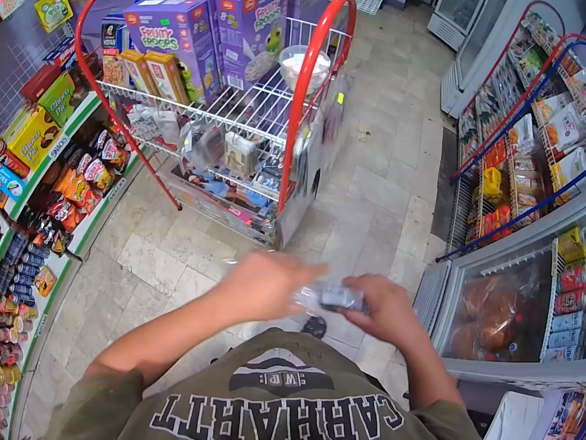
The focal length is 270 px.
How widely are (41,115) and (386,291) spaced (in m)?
1.360

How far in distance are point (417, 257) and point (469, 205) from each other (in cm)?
60.7

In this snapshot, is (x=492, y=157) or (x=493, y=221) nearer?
(x=493, y=221)

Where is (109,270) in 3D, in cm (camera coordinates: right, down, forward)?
(-103.4, 29.4, 125.4)

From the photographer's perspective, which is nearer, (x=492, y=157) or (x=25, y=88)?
(x=25, y=88)

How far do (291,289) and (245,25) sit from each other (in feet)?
1.576

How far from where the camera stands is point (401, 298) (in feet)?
1.157

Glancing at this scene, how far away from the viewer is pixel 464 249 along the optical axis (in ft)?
4.740

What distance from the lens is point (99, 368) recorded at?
233mm

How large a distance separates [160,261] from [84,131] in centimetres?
88.7

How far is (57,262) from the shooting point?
3.525 feet

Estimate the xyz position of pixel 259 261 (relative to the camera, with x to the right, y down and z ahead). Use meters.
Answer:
(-0.041, 0.050, 0.324)

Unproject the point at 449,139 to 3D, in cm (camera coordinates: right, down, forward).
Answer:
(133.6, -65.6, 190.0)

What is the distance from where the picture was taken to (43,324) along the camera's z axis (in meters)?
0.954

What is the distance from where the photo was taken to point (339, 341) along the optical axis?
1231 mm

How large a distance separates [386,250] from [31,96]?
201.0 centimetres

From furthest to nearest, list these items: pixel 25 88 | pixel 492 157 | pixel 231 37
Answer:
1. pixel 492 157
2. pixel 25 88
3. pixel 231 37

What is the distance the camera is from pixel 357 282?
37.3 cm

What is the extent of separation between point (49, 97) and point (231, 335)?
1.463 meters

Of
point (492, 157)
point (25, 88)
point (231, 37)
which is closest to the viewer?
point (231, 37)

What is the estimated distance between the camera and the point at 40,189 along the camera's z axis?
3.310ft

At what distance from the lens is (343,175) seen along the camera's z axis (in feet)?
5.422
